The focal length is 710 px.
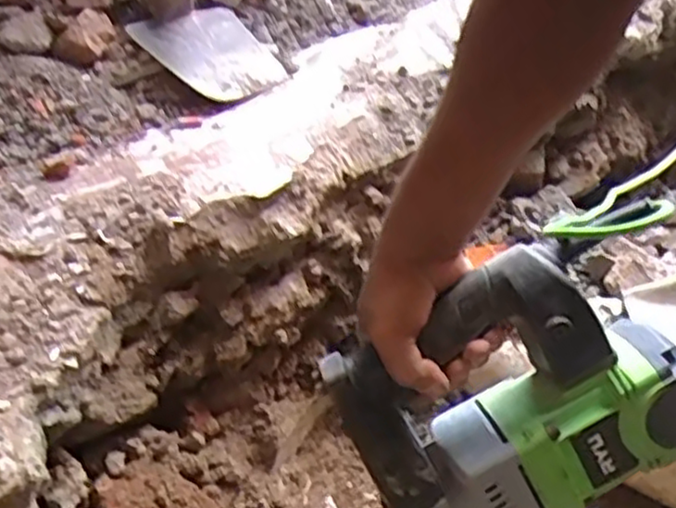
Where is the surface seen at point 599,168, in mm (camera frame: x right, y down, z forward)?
(368, -121, 1015)

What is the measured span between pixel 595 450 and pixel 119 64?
0.616m

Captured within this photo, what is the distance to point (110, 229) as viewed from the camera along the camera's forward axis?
0.609 meters

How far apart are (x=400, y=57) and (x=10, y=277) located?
539mm

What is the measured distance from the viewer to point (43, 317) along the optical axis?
547mm

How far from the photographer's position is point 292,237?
664mm

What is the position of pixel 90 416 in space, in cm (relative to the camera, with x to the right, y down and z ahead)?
(-20.3, 13.3, 58.1)

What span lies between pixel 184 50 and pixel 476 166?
49.2 centimetres

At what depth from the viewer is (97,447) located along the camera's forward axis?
59.6 cm

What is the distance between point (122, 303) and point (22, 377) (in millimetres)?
113

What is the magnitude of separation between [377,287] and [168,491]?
0.274 meters

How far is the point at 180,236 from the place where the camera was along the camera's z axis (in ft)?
2.054

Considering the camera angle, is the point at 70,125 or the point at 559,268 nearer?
the point at 559,268

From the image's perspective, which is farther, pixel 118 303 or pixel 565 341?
pixel 118 303

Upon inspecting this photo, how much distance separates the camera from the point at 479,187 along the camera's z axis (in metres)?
0.463

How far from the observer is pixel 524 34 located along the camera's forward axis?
1.310 feet

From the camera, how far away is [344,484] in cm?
78.5

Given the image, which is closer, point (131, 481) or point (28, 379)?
point (28, 379)

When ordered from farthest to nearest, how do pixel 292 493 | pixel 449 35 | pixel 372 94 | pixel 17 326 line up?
pixel 449 35 > pixel 372 94 > pixel 292 493 > pixel 17 326

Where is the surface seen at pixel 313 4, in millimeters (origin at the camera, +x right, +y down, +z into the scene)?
(-34, -347, 996)

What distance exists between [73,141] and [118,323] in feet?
0.735

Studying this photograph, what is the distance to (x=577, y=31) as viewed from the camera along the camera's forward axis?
392mm

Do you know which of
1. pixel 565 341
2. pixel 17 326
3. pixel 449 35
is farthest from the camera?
pixel 449 35
